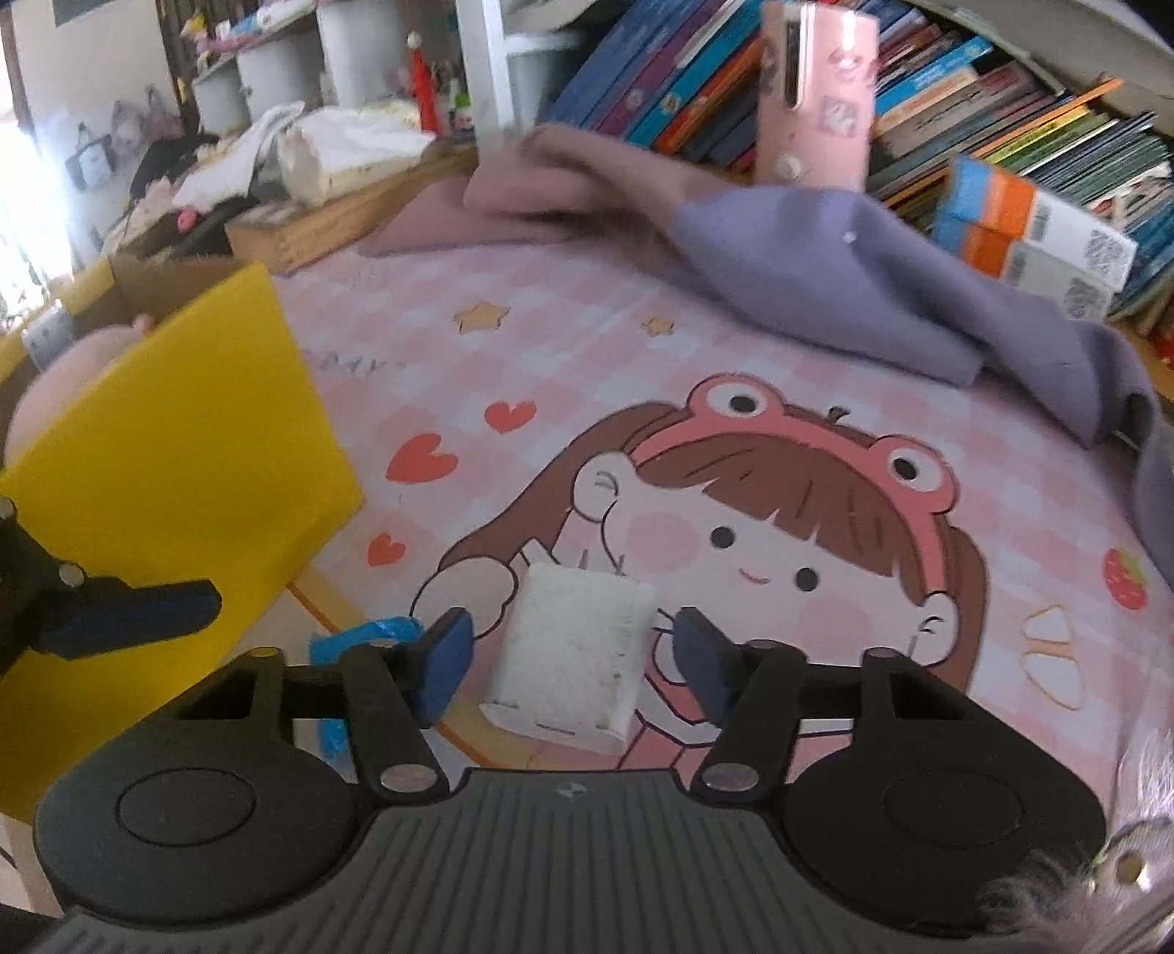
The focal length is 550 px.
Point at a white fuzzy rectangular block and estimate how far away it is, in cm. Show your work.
Pixel: (569, 650)
Opposite edges: (503, 640), (644, 672)
Size in pixels = sqrt((644 - 503)^2 + (672 - 640)^2) = 145 px
True size: about 4.2 cm
Depth = focal length * true size / size in pixels = 550 * 4.2 / 145 = 15.9 cm
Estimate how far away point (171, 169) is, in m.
0.65
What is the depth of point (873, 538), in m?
0.20
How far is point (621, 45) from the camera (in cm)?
38.2
